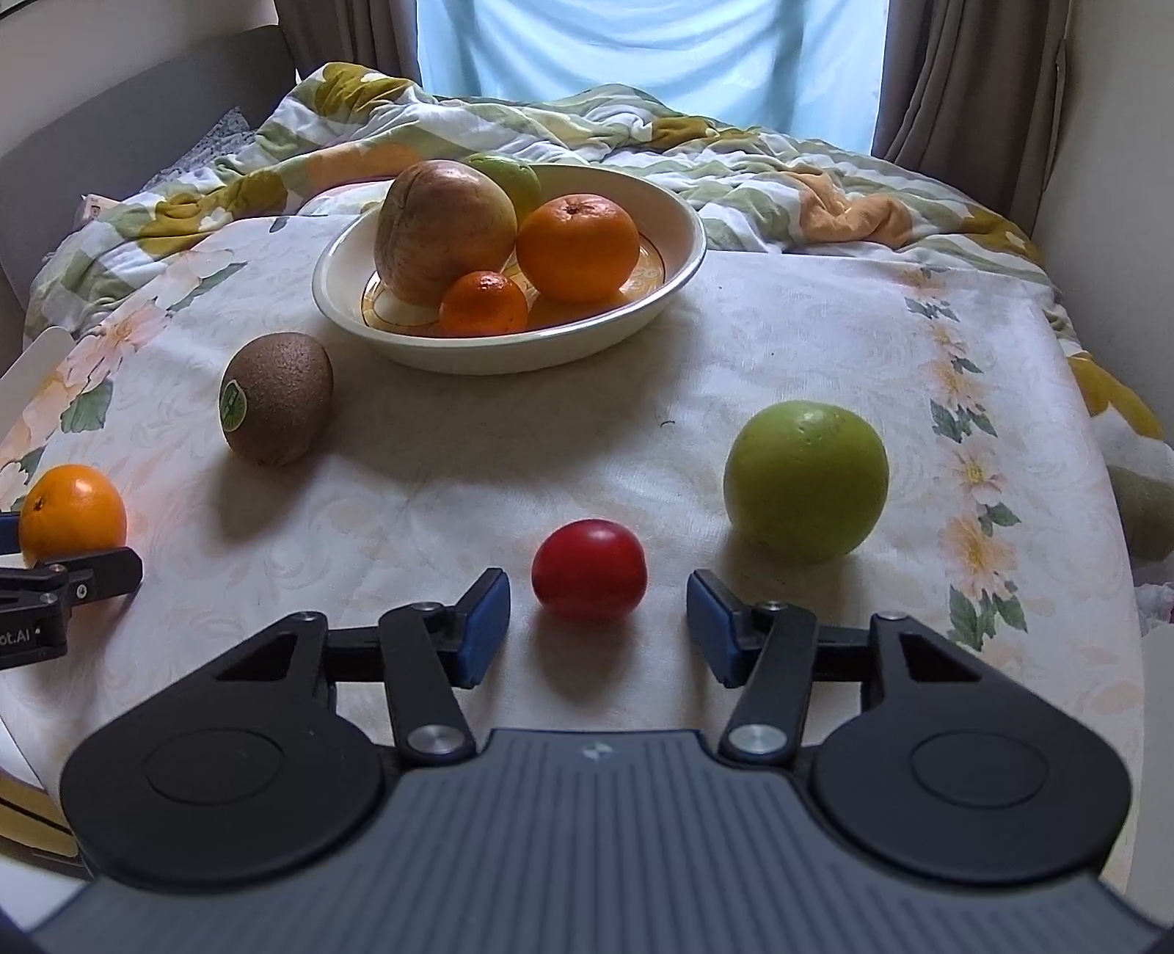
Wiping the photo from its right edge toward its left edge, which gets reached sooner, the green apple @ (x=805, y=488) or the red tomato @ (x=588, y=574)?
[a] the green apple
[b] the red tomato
[a]
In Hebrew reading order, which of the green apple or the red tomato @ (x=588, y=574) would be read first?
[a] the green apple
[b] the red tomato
[a]
